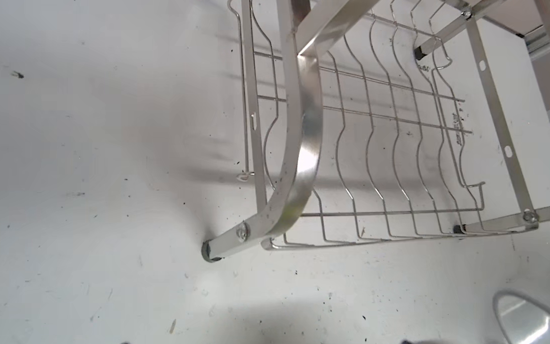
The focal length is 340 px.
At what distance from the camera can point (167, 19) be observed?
0.293 meters

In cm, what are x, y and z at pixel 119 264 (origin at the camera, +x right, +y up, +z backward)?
(-10.5, -5.8, -22.7)

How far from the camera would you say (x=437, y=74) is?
488mm

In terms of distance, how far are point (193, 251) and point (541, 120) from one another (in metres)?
0.663

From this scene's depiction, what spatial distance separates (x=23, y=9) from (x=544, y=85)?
88.2 centimetres

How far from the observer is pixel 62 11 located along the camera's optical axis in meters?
0.250

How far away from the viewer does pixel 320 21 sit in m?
0.136

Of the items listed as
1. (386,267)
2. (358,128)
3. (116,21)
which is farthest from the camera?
(358,128)

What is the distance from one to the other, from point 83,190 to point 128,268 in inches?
2.32

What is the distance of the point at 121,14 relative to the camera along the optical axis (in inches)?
10.75

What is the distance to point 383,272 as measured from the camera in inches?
13.45

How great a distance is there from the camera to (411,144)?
1.365 ft

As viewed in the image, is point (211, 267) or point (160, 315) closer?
point (160, 315)

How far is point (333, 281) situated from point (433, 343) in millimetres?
132

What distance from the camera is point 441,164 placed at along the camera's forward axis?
435 mm

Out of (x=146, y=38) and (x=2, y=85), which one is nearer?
(x=2, y=85)

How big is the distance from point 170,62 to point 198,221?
12.9 cm

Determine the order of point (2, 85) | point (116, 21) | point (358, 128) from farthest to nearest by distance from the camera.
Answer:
point (358, 128), point (116, 21), point (2, 85)

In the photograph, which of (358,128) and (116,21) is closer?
(116,21)

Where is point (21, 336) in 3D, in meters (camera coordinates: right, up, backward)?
(-0.147, -0.089, -0.193)

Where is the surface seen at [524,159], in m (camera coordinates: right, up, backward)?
(0.394, 0.020, -0.549)

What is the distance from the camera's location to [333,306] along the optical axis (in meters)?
0.303

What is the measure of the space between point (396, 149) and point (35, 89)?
354 mm
